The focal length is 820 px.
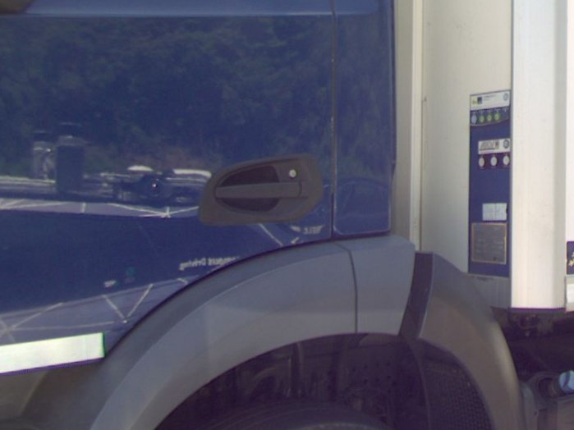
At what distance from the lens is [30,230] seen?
5.77 feet

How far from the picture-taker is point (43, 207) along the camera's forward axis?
1776 mm

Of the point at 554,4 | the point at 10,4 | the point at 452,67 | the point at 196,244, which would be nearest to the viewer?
the point at 10,4

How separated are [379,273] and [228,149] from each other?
1.07 metres

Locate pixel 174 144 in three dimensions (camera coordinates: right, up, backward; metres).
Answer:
(-0.24, 0.15, -1.91)

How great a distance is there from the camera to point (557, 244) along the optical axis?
7.47 ft

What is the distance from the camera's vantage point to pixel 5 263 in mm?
1750

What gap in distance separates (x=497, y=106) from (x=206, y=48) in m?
1.07

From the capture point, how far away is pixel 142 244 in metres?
1.83

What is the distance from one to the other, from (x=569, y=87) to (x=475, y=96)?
46 centimetres

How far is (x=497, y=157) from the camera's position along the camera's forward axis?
2579mm

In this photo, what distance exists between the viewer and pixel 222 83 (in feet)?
6.21

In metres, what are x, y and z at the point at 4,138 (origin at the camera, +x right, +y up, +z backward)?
(-0.53, 0.15, -1.75)

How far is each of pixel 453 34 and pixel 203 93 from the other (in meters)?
1.21

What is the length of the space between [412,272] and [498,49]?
821mm

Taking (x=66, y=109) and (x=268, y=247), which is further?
(x=268, y=247)

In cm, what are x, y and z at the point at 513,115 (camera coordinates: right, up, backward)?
(71, 30, -247)

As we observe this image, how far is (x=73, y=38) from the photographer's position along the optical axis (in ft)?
5.87

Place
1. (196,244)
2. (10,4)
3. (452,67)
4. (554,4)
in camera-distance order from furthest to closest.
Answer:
(452,67)
(554,4)
(196,244)
(10,4)

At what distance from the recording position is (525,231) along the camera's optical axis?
7.88 ft

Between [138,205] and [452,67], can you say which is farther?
[452,67]

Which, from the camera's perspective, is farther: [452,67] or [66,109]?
[452,67]

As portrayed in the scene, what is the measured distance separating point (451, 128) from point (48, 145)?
1.41 metres
